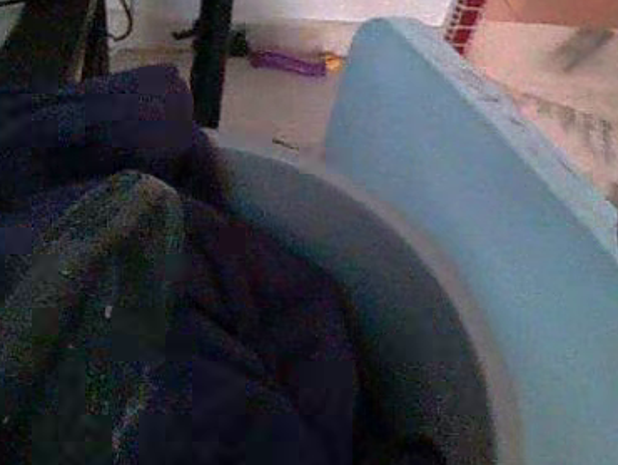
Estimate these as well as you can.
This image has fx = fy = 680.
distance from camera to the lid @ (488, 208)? 39 centimetres
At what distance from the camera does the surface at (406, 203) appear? 45 centimetres
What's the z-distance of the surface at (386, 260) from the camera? 40 centimetres
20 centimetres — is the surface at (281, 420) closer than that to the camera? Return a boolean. false
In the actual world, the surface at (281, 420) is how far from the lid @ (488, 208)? 17 centimetres
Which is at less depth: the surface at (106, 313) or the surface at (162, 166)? the surface at (106, 313)
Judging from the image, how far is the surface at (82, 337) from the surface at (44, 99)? 32 centimetres
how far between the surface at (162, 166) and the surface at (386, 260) 14 centimetres
